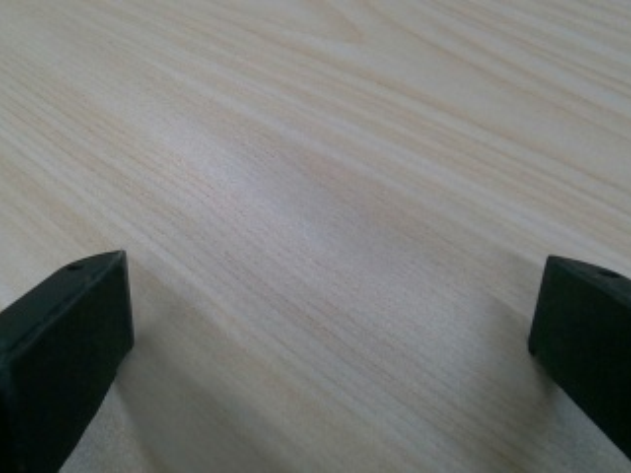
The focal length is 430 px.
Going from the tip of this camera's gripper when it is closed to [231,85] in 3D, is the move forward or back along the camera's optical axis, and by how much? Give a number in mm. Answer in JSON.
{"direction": "forward", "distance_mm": 22}

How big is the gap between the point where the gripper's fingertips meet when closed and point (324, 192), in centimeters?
2.0

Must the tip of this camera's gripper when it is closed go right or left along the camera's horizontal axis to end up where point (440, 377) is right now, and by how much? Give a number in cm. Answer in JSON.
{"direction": "right", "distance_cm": 2.7}

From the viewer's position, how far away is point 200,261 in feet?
0.352

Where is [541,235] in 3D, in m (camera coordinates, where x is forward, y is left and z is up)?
(0.117, -0.060, 0.000)

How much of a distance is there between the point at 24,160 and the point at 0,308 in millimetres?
45

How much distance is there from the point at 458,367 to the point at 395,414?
0.019 m

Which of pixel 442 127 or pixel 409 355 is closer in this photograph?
pixel 409 355

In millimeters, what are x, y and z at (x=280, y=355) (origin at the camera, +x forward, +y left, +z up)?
(98, 8, -27)

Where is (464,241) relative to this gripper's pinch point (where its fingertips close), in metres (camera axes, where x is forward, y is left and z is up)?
(0.002, -0.038, 0.005)

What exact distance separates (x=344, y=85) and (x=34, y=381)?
0.118 meters

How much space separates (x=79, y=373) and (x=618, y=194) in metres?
0.140

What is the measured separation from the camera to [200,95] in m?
0.132

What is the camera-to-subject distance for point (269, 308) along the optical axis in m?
0.103

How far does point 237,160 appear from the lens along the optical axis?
122 mm

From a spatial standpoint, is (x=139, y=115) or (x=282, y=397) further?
(x=139, y=115)

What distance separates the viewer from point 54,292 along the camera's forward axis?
0.061 metres

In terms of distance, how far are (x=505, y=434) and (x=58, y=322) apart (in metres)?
0.090

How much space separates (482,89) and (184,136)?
0.095 m

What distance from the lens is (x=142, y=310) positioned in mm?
101

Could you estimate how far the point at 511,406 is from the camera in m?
0.097

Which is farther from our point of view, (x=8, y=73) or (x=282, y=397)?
(x=8, y=73)

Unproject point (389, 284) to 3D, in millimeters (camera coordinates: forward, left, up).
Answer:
(108, -18, -12)

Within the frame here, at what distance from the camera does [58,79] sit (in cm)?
13.2

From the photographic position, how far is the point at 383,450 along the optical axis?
91mm
